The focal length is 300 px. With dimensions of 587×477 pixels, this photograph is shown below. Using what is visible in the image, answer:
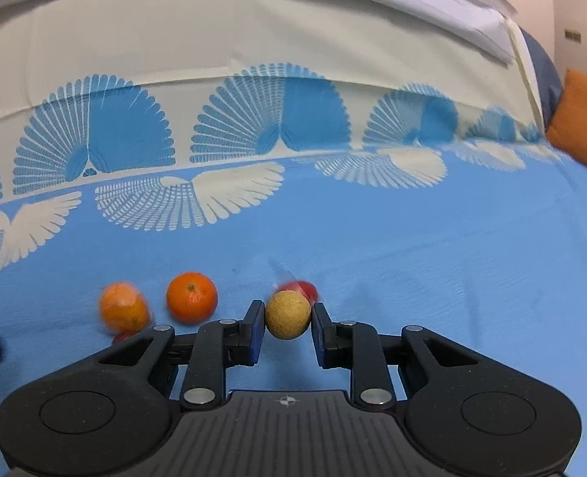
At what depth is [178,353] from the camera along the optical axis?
8.6 cm

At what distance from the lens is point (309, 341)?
0.187 meters

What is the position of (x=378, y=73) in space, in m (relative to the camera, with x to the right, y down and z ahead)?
(0.160, -0.307, 0.483)

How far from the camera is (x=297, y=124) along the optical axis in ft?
1.546

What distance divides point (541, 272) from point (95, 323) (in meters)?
0.418

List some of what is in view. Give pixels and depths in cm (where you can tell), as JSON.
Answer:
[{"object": "orange cushion", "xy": [583, 130]}, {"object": "tan round fruit", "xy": [288, 314], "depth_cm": 13.2}, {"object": "wrapped red fruit", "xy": [304, 288]}]

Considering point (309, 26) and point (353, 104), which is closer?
point (309, 26)

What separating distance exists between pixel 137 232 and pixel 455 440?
1.083 ft

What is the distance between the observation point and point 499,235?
28.9 cm

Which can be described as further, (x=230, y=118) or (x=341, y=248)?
(x=230, y=118)

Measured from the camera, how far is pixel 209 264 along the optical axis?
0.254m

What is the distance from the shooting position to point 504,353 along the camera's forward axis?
0.163 metres

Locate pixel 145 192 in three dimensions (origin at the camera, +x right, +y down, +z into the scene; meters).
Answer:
(-0.201, -0.062, 0.368)

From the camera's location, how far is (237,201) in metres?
0.349

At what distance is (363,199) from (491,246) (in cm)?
16.3

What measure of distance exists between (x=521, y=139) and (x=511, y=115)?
107 mm

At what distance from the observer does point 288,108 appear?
45.5 centimetres

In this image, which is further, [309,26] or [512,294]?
[309,26]
